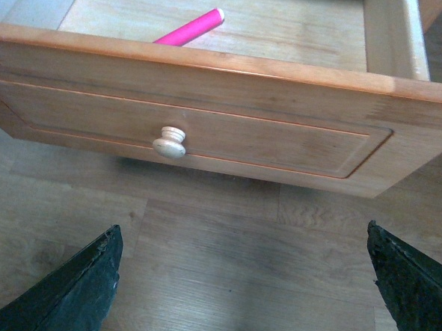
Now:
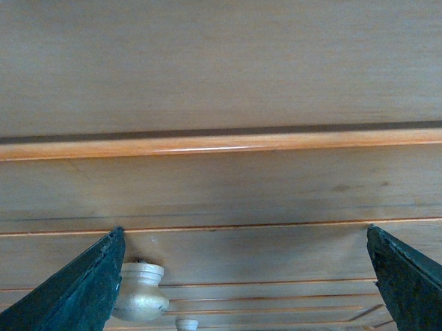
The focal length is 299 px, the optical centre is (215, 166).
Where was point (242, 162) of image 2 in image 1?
out of view
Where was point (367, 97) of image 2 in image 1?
out of view
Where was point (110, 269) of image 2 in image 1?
on the gripper
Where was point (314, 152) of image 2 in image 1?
out of view
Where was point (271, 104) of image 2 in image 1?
out of view
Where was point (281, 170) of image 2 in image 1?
out of view
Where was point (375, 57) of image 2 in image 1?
out of view
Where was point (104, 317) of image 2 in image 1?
on the gripper
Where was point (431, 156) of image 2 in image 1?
out of view
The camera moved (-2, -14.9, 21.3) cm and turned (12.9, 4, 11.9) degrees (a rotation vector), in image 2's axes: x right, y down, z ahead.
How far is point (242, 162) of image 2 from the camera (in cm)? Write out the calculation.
In image 1: out of view, so can't triangulate
Depth ~ 7.0 cm
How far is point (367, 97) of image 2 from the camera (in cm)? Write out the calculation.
In image 1: out of view, so can't triangulate
Depth ~ 6.0 cm
